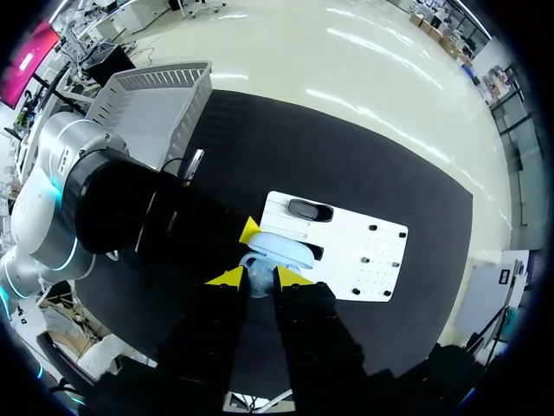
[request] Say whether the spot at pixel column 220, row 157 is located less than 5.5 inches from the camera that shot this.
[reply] no
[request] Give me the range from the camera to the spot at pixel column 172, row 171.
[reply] approx. 11.4 inches
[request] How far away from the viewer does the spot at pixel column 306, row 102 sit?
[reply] approx. 13.2 inches
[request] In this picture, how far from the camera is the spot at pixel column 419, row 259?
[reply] approx. 11.5 inches
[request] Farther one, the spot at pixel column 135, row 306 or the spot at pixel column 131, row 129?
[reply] the spot at pixel column 131, row 129
